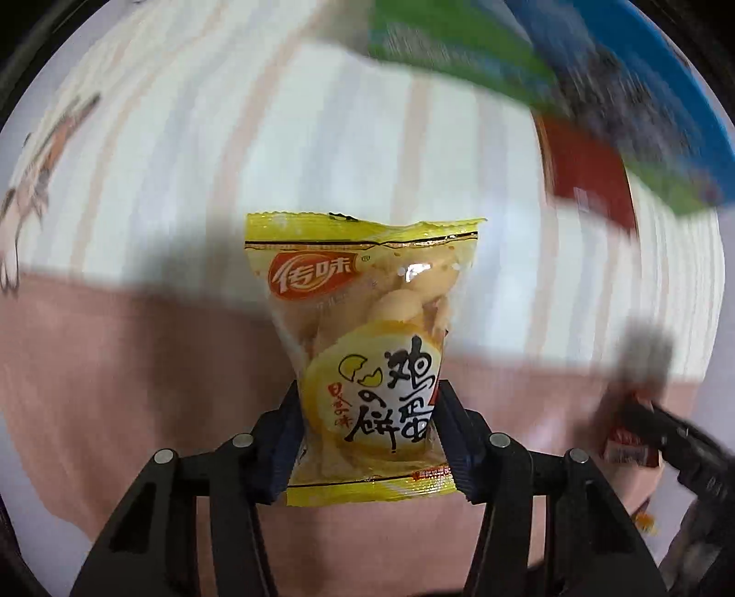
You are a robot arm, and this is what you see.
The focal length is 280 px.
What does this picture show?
A snack packet with yellow ends and Chinese writing is between two black gripper fingers, above a striped and pinkish-brown surface.

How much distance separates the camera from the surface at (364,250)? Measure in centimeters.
around 7.6 cm

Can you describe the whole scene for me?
In the middle, a partly clear packet with yellow ends sits between the black fingers of a gripper. Behind it is a surface with pale stripes and a plain pinkish-brown area. A blurry blue and green item and a dark red item are at the upper right, and a small dark red packet is near another black gripper-like part at the lower right.

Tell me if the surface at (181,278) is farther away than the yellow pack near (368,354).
yes

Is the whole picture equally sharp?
No, the background is blurry.

